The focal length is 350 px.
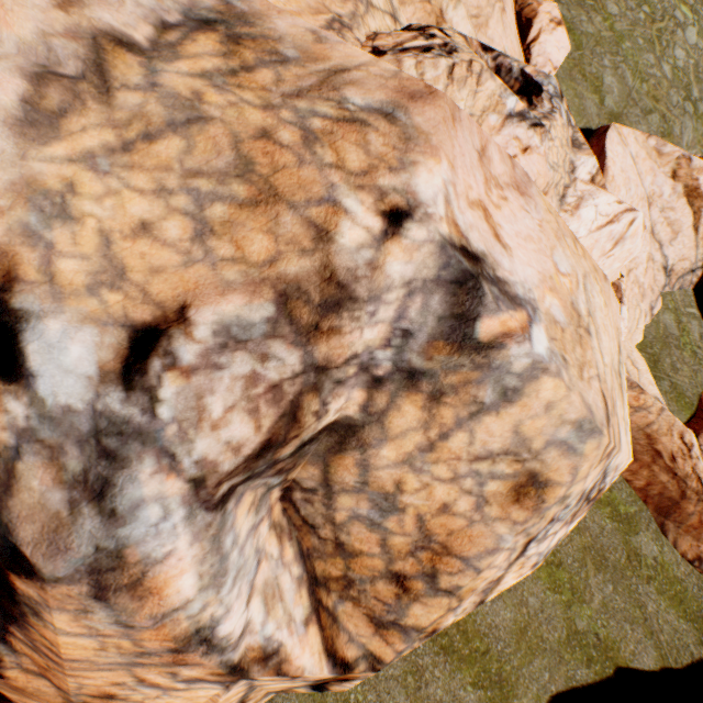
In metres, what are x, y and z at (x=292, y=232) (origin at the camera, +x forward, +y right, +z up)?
(2.48, -0.42, 0.84)

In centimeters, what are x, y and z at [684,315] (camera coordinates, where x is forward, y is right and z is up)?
(1520, 1441, 154)

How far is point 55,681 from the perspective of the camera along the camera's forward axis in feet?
11.6

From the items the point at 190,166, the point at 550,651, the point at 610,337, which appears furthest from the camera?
the point at 550,651

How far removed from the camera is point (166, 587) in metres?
2.62

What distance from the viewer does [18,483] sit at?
204 centimetres

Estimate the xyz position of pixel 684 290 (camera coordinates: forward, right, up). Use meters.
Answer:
(15.57, 14.77, 2.70)

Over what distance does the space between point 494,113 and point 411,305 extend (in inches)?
234

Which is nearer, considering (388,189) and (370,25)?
(388,189)

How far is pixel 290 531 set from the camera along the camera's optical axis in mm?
4000

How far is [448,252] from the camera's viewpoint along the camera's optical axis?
2.73 meters

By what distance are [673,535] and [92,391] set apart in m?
15.1

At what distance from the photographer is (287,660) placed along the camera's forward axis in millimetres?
3752

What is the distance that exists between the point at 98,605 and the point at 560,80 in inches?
759

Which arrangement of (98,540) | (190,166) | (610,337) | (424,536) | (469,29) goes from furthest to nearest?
(469,29) → (610,337) → (424,536) → (190,166) → (98,540)

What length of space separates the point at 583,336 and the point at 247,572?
14.3 ft

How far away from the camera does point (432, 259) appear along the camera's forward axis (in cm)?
276

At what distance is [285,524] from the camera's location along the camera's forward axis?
3.98 meters

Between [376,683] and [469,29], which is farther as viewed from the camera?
[469,29]

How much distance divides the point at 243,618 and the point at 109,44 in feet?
16.5

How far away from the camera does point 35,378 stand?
82.7 inches

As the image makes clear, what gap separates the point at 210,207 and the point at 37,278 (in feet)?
3.77

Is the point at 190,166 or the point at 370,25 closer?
the point at 190,166
